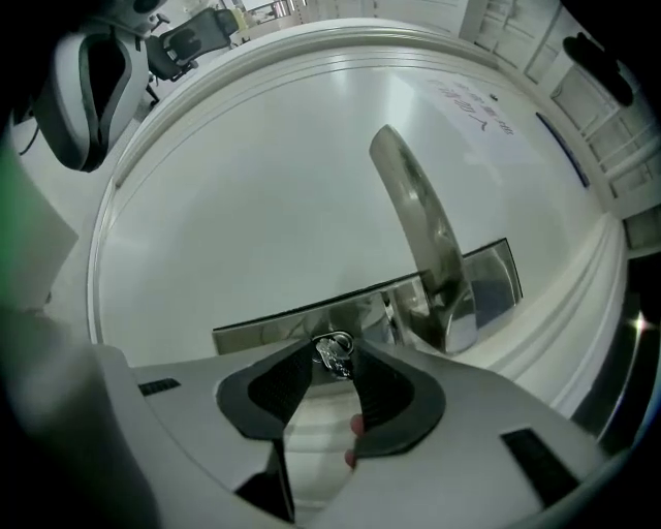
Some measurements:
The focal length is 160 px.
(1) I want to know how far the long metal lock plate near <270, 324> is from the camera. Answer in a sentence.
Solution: The image puts the long metal lock plate near <270, 324> at a depth of 12.8 centimetres.
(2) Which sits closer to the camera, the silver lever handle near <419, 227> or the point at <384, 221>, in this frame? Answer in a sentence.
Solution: The nearer to the camera, of the silver lever handle near <419, 227> and the point at <384, 221>, is the silver lever handle near <419, 227>.
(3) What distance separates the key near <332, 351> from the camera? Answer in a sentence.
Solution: Along the camera's viewing axis, the key near <332, 351> is 12.4 centimetres out.
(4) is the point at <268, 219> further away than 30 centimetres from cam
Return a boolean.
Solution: False
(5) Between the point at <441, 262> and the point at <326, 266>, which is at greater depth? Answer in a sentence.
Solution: Of the point at <441, 262> and the point at <326, 266>, the one with the larger depth is the point at <326, 266>.
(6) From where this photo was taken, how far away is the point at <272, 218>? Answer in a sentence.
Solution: The point at <272, 218> is at a depth of 15.3 centimetres.
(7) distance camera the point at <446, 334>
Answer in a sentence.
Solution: From where the picture was taken, the point at <446, 334> is about 6.2 centimetres away.
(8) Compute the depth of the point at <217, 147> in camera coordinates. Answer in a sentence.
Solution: The point at <217, 147> lies at roughly 19.4 centimetres from the camera.
